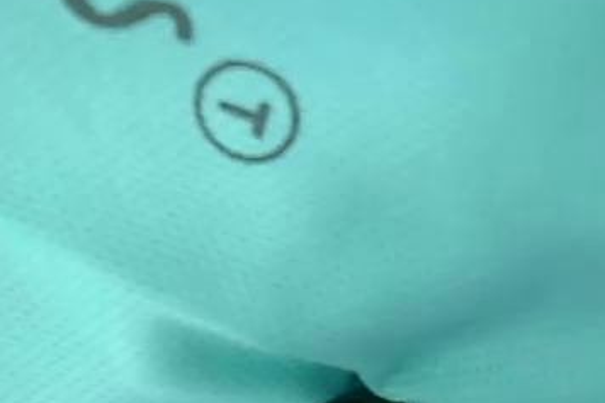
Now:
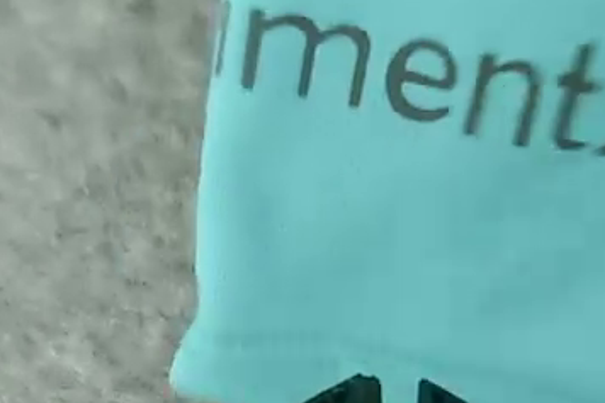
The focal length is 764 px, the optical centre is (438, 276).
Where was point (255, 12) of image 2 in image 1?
out of view
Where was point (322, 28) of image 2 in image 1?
out of view
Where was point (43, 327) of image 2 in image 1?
out of view
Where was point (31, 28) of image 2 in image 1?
out of view
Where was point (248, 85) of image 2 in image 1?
out of view
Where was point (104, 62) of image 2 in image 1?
out of view
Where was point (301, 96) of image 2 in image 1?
out of view
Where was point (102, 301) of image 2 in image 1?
out of view
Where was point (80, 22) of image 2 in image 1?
out of view
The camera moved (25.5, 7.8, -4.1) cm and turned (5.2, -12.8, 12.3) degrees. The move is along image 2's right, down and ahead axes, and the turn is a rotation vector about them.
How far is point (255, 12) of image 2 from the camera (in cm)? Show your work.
Match in image 1: out of view, so can't triangulate
Depth ≈ 12.3 cm
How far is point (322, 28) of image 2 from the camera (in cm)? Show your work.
Match in image 1: out of view, so can't triangulate
Depth ≈ 12.4 cm
